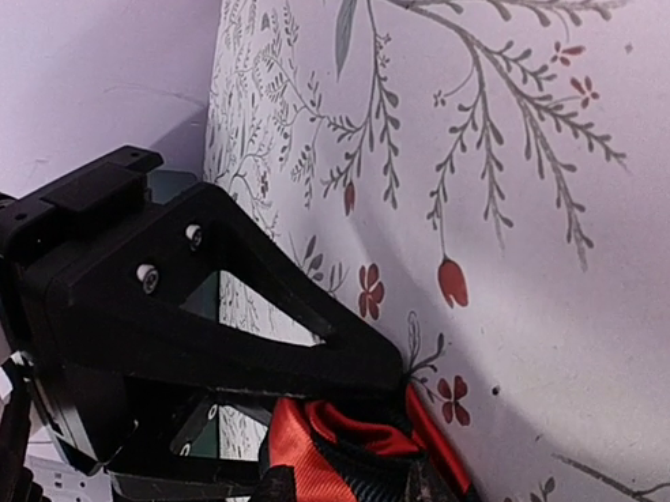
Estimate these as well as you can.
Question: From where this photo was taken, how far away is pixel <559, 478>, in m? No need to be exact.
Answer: 0.07

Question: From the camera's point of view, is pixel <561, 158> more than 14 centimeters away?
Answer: Nope.

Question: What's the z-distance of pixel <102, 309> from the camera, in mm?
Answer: 87

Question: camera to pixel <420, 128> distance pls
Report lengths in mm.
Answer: 108

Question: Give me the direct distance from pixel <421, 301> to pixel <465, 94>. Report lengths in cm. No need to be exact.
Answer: 5

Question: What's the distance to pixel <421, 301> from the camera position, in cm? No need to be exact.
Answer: 11

